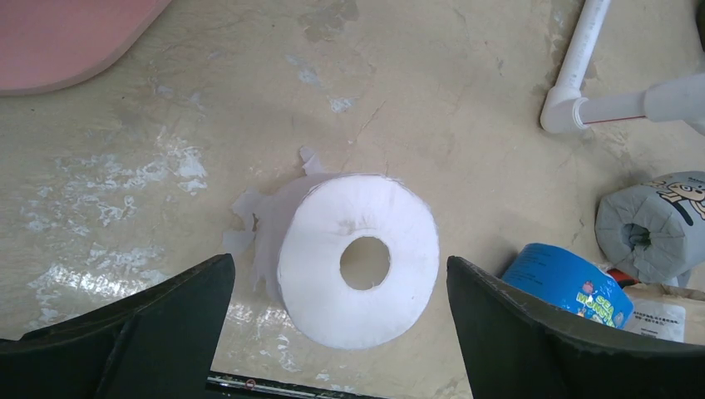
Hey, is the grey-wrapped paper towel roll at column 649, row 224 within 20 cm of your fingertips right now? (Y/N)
N

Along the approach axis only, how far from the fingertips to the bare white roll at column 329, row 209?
5.8 cm

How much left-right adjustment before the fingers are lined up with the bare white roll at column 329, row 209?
0.9 cm to the left

